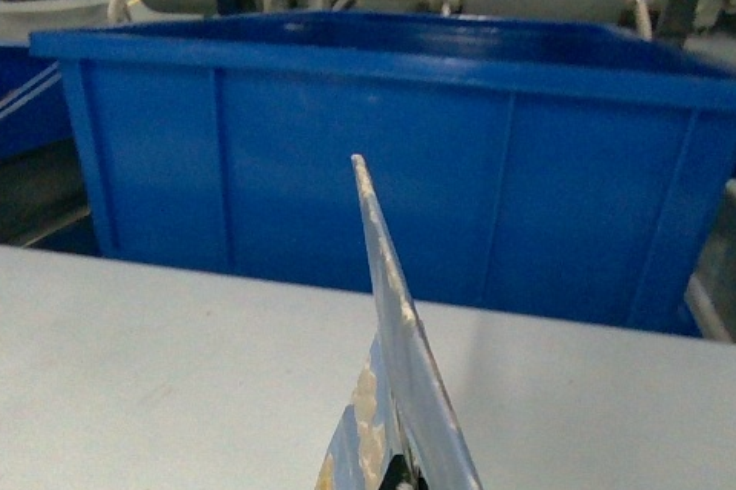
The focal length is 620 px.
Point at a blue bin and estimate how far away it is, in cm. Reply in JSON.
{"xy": [437, 160], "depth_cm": 38.6}
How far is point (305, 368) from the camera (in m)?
0.336
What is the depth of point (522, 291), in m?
0.418
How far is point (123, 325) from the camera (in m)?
0.367
